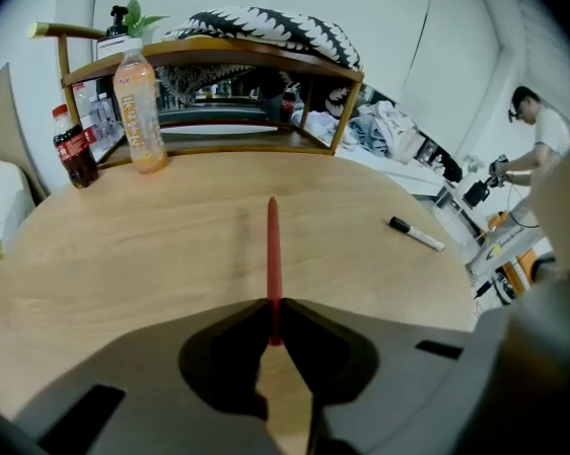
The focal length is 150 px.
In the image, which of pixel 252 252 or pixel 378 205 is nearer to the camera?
pixel 252 252

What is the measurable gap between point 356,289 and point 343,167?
0.32m

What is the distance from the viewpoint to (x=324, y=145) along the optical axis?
1.476ft

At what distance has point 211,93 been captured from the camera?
1001mm

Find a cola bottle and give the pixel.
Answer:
(75, 147)

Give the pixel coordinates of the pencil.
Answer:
(272, 246)

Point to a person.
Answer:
(541, 138)

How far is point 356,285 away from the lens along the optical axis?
0.16 meters

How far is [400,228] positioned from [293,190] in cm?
20.5

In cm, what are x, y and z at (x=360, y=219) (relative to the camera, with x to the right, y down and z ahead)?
(12.6, -1.3, 24.2)

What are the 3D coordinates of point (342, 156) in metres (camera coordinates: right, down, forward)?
(0.319, -0.391, 0.778)

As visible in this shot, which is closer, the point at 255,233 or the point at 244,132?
the point at 255,233

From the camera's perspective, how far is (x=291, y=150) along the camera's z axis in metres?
0.37

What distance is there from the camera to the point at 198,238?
0.15 m

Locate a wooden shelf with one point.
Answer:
(256, 52)

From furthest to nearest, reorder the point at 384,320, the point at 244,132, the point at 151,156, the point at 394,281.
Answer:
the point at 244,132 → the point at 151,156 → the point at 394,281 → the point at 384,320

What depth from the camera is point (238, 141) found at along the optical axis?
1.402ft

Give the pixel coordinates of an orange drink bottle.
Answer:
(138,107)

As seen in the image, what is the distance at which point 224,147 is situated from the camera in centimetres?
30.2

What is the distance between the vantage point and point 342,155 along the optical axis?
775mm

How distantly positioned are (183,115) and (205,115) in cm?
11.9

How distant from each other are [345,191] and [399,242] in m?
0.14
